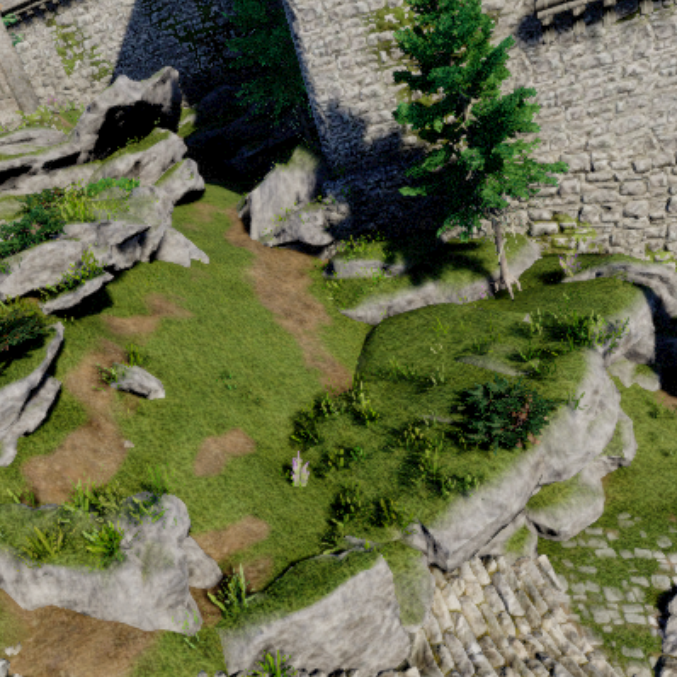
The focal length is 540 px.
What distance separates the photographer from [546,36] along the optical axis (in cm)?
1746

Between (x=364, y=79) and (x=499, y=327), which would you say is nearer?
(x=499, y=327)

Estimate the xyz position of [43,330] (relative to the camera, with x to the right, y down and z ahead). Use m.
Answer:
(-6.56, -0.20, 11.47)

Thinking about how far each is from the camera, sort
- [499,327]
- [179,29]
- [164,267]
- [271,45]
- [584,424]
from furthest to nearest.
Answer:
[179,29] > [271,45] > [164,267] > [499,327] > [584,424]

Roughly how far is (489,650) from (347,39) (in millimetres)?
17942

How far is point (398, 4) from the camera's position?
17608 mm

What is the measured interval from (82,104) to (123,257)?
20782mm

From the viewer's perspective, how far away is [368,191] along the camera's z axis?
66.5 feet

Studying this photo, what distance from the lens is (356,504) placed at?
1226 cm

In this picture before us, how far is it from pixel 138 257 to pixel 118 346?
4242mm

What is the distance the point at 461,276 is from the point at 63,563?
47.1 feet

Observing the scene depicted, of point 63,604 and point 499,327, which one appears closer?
point 63,604

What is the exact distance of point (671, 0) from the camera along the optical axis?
16.8m

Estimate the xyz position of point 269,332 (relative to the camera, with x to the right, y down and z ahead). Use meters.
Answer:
(-2.21, -0.25, 16.75)

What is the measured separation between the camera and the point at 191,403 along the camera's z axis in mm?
12963

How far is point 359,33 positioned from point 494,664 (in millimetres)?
18158

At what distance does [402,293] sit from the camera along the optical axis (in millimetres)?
18316

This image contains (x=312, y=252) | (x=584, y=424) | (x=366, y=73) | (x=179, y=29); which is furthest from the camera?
(x=179, y=29)

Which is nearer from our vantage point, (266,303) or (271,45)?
(266,303)

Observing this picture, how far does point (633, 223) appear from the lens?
1961 cm

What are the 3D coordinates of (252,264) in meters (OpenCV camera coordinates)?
(-3.24, -2.78, 19.62)

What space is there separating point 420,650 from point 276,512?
11.8ft

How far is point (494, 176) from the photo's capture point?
15.9 m
